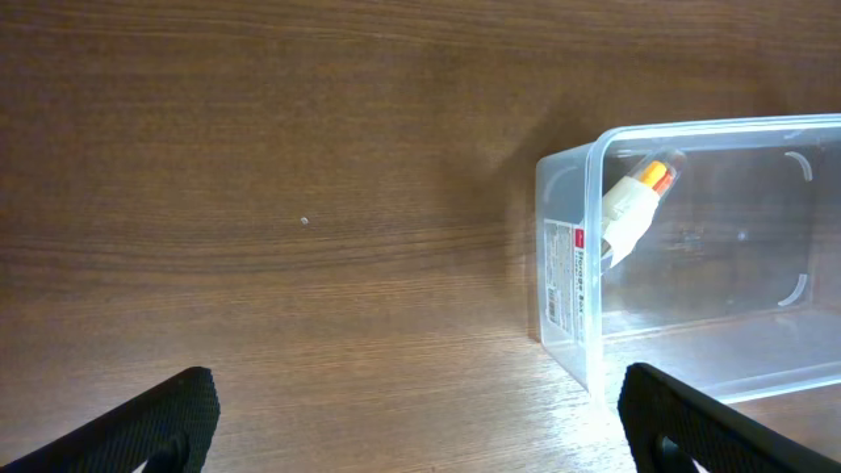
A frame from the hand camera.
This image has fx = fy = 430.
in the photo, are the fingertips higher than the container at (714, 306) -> no
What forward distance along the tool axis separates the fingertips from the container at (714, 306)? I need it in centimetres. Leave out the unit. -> 25.9
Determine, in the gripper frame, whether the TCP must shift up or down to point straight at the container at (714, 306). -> down
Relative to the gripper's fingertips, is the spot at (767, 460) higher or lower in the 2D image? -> lower
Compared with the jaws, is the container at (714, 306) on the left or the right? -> right
